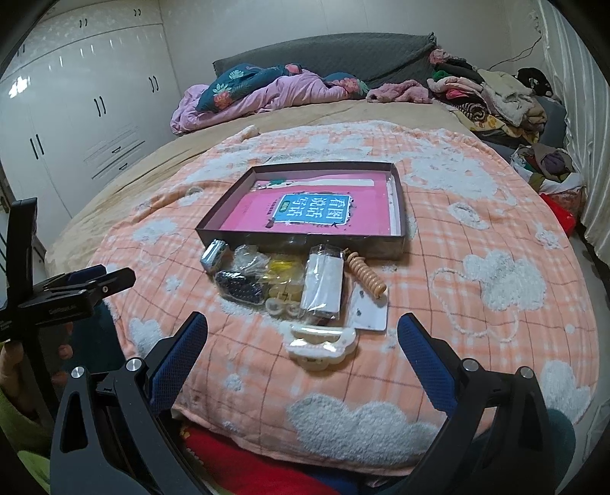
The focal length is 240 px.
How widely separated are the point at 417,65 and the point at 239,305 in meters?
2.191

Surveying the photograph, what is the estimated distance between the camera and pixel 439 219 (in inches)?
12.44

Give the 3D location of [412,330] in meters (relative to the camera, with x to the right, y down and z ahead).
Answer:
(0.051, 0.038, 0.097)

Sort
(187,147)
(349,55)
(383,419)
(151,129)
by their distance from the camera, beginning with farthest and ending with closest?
(151,129)
(349,55)
(187,147)
(383,419)

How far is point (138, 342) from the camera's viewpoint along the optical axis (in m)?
0.266

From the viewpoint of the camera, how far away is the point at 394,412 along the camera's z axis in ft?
0.540

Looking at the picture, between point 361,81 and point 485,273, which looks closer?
point 485,273

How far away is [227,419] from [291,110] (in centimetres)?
148.7

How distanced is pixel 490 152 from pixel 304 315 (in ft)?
2.292

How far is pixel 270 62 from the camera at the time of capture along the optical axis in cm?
166.4

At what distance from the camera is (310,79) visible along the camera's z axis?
1.292 meters

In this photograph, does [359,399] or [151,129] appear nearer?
[359,399]

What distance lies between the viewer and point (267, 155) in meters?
0.632

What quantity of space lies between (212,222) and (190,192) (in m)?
0.218

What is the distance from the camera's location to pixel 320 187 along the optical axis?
44.2 centimetres

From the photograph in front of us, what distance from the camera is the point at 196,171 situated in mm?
668

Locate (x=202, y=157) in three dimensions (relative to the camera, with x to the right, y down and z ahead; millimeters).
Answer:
(-375, -347, 767)
